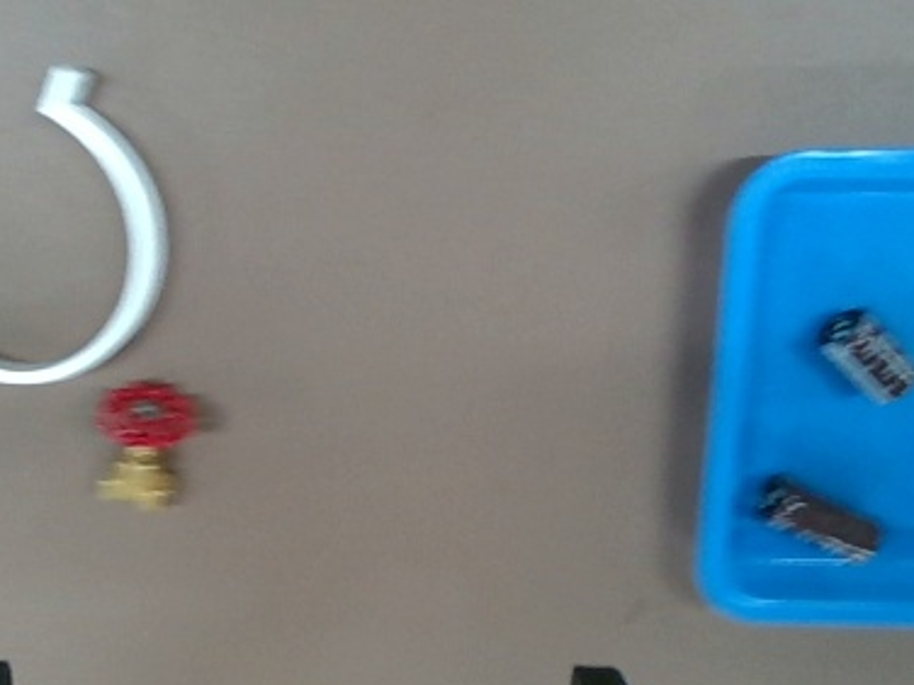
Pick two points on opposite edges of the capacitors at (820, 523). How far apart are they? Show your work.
Physical size ≈ 6.9 cm
Endpoints: (760, 493), (877, 552)
Size in the image = √((877 - 760)² + (552 - 493)²) = 131 px
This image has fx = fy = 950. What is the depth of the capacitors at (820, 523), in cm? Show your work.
Depth = focal length × physical size / size in the image = 950 × 6.9 / 131 = 50.0 cm
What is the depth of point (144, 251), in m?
0.513
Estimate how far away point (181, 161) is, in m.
0.515
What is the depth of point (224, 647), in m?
0.594
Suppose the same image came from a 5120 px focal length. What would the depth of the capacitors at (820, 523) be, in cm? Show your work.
Depth = focal length × physical size / size in the image = 5120 × 6.9 / 131 = 269.7 cm
